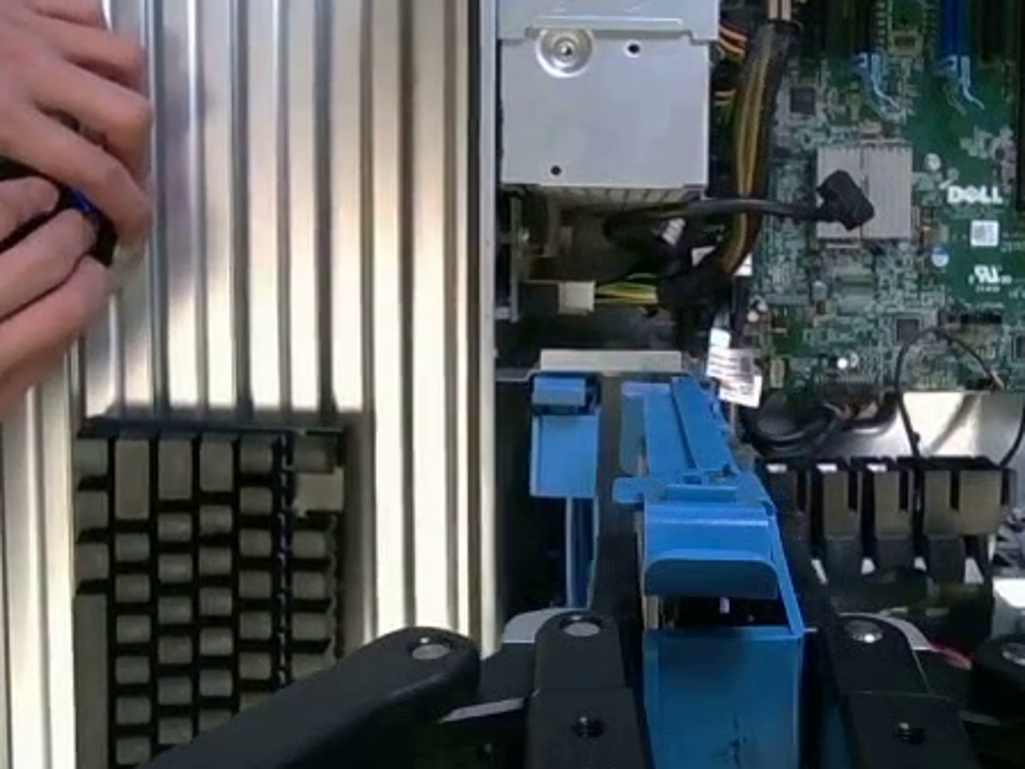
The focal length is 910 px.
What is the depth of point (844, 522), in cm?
35.5
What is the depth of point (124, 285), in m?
0.437
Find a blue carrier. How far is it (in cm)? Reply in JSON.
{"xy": [714, 545], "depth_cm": 12.0}
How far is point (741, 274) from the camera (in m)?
0.373
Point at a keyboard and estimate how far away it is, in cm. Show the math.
Pixel: (212, 579)
Edge pixels: (74, 602), (338, 602)
Size in the image = 338 - 74 = 264 px
Actual size: about 12.0 cm
Depth = focal length * actual size / size in the image = 910 * 12.0 / 264 = 41.4 cm
